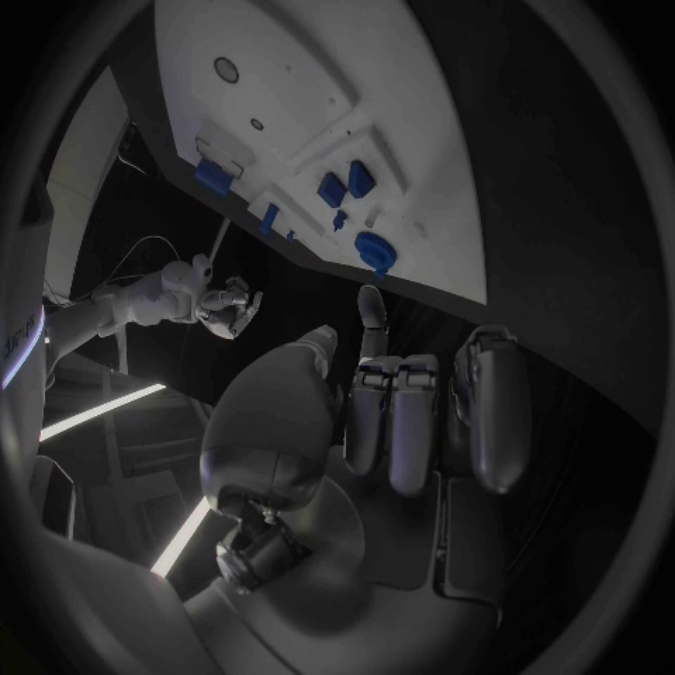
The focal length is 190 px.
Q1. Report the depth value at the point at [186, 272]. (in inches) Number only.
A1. 11.6

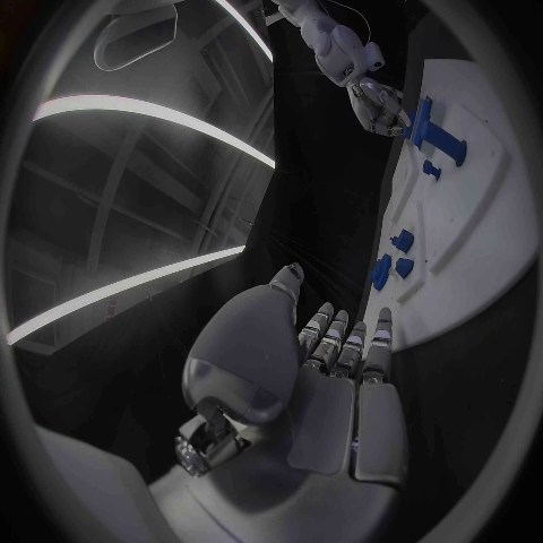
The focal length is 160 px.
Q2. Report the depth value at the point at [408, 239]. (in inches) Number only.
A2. 5.4

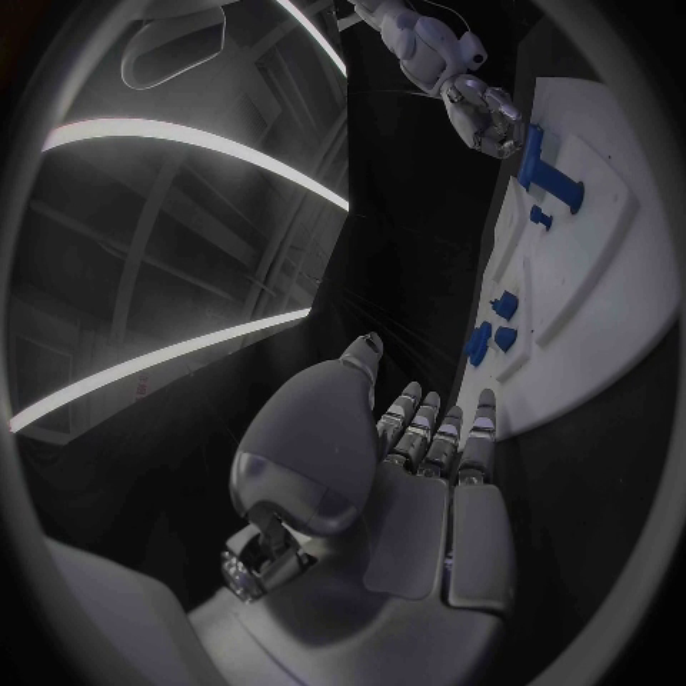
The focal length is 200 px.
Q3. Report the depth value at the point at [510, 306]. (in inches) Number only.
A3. 5.7

